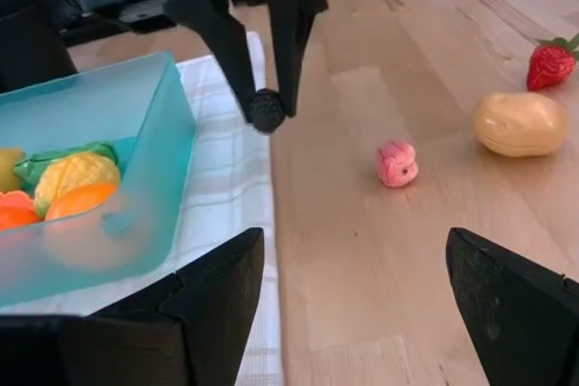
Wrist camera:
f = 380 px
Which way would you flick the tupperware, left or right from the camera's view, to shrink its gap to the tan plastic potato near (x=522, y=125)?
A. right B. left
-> A
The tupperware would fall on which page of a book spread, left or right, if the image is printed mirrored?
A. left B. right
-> B
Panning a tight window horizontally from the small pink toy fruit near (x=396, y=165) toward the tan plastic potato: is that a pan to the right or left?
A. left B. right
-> B
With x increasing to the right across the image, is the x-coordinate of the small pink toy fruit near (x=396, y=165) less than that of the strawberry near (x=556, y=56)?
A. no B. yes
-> B
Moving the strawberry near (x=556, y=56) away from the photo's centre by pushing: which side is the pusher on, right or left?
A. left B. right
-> A
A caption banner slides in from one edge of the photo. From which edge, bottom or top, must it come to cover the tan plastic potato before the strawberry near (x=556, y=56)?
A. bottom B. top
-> A
